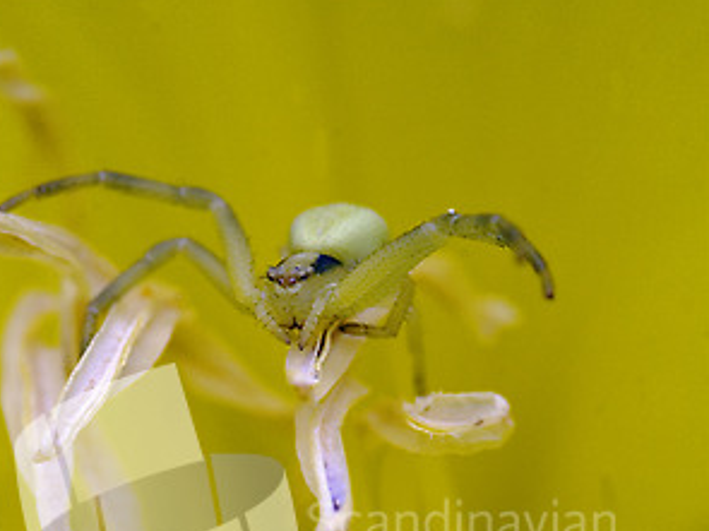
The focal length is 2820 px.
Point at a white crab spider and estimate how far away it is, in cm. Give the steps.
Pixel: (308, 272)
Edge pixels: (1, 210), (549, 282)
Apparent size = √((549 − 1)² + (282 − 210)²) = 553 px
Physical size ≈ 1.8 cm
Depth = focal length × physical size ÷ apparent size = 2820 × 1.8 ÷ 553 = 9.2 cm
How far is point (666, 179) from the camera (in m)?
0.10
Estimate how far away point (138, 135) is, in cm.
10.5
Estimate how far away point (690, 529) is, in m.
0.10
